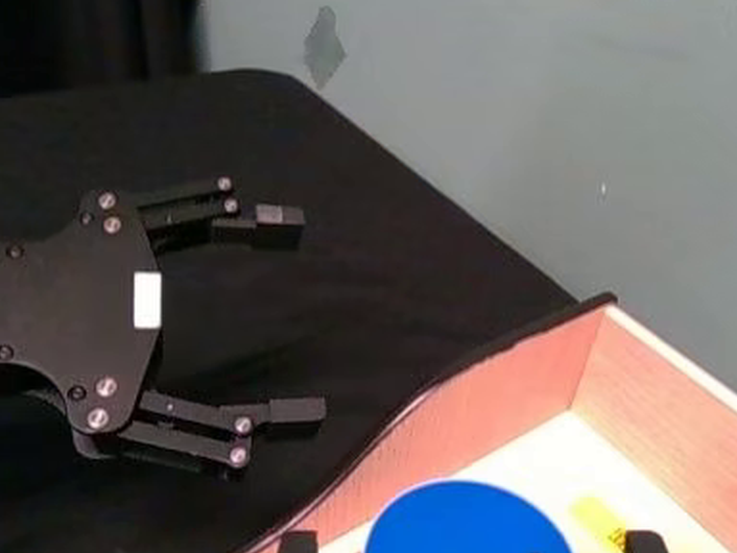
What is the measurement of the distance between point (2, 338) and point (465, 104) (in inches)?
15.81

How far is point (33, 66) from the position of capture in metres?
0.893

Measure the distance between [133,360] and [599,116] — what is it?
12.98 inches

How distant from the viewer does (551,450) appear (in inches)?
11.04

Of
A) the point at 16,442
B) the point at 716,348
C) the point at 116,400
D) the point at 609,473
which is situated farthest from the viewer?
the point at 716,348

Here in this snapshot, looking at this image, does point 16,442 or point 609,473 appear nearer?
point 609,473

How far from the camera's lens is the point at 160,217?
274mm

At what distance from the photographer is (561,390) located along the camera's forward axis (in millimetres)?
283

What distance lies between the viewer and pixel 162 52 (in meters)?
0.874

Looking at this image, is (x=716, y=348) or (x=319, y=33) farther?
(x=319, y=33)

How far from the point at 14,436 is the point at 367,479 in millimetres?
221

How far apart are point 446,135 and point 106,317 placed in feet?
1.296

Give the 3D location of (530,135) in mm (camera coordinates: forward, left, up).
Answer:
(512, -111, 96)

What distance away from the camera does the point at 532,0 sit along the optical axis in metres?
0.478

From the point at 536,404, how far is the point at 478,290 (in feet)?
0.767

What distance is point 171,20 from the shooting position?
860 mm

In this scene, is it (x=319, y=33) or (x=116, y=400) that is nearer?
(x=116, y=400)

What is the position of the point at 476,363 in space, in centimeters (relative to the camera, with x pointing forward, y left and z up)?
(23.8, -3.5, -2.8)

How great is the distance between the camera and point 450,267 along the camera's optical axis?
0.524 m

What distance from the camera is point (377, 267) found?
20.31 inches

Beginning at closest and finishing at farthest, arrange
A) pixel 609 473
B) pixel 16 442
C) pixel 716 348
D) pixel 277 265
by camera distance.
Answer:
pixel 609 473, pixel 16 442, pixel 716 348, pixel 277 265

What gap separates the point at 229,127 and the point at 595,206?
32.7cm

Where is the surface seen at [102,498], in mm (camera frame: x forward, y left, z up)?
(349, 120, -101)
